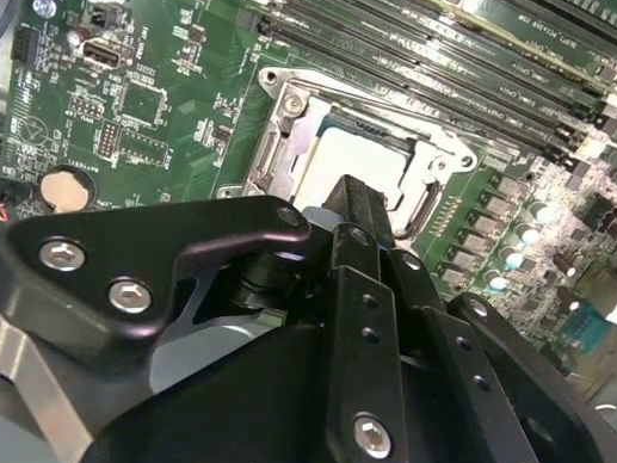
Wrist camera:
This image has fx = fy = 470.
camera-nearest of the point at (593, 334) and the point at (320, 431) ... point at (320, 431)
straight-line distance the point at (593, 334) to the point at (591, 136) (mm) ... 117
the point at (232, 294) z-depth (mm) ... 108
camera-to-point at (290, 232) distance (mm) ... 107
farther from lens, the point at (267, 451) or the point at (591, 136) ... point at (591, 136)
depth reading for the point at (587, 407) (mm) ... 95
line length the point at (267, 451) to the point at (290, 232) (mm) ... 53
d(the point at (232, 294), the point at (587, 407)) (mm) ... 79
